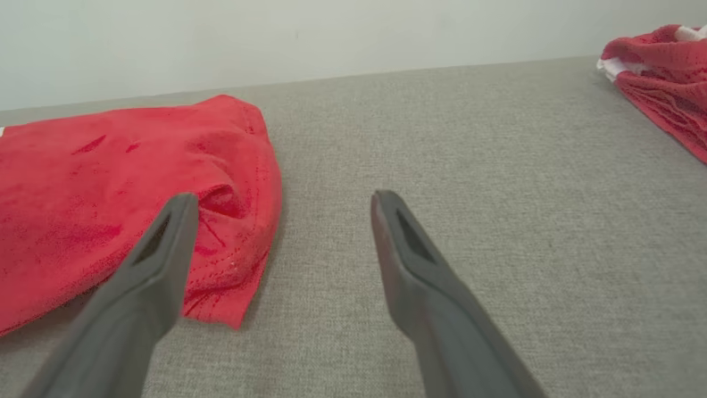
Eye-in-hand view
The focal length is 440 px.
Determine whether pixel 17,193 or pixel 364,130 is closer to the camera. Pixel 17,193
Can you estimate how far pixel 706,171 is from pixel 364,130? 19.0cm
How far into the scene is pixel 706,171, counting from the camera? 24.5cm
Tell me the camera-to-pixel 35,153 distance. 19.9cm
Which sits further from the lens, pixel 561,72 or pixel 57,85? Pixel 57,85
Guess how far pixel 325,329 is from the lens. 18.4cm
